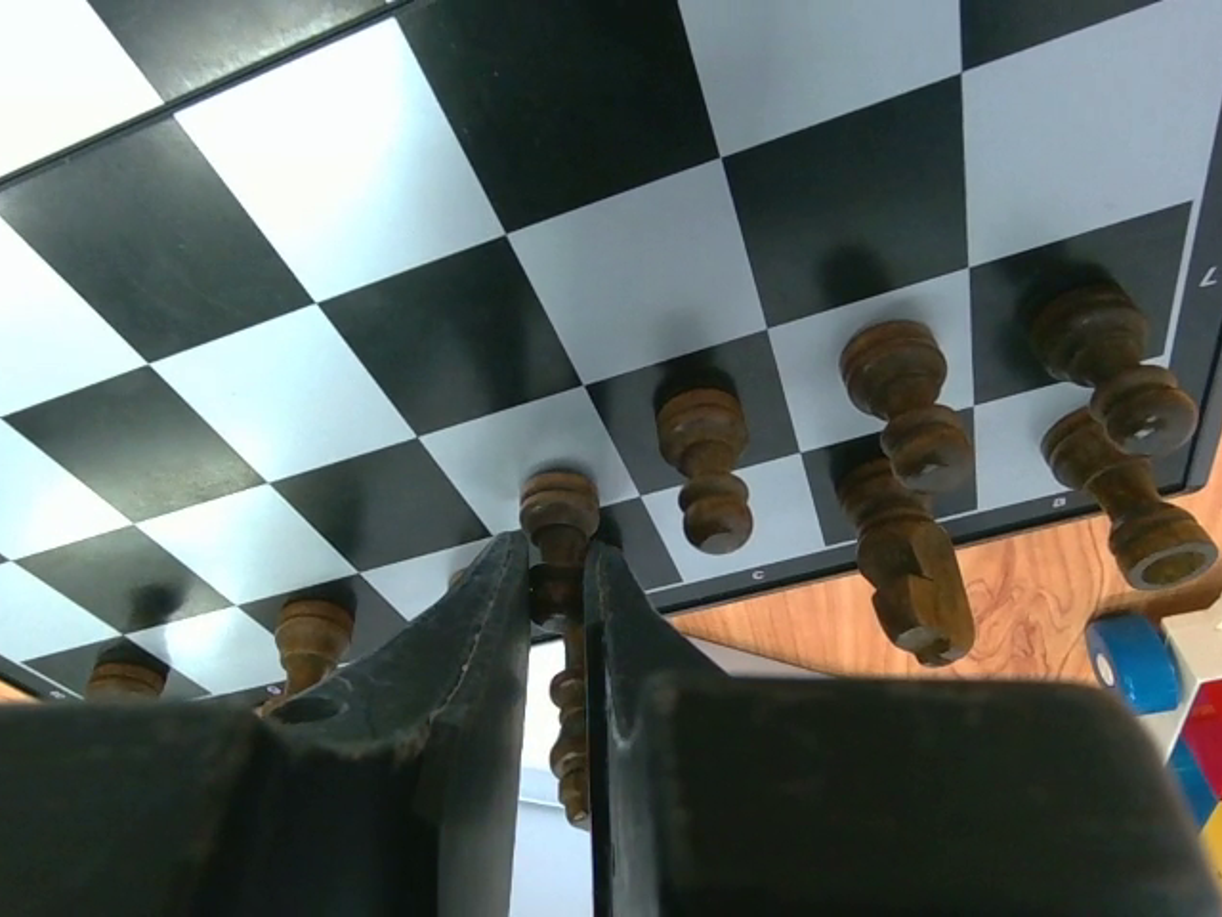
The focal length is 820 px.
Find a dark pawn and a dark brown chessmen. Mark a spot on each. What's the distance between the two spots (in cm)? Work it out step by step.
Dark pawn: pixel (892, 363), depth ≈ 12.8 cm
Dark brown chessmen: pixel (1161, 549), depth ≈ 12.9 cm
Offset across the image ≈ 5.2 cm
Depth offset = 12.9 - 12.8 = 0.1 cm
Total distance = √(offset across the image² + depth offset²) = √(5.2² + 0.1²) = 5.2 cm
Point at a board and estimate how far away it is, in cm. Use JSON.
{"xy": [268, 272], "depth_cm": 12.0}
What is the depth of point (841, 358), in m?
0.14
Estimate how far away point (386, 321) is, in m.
0.13
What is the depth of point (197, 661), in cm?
19.9
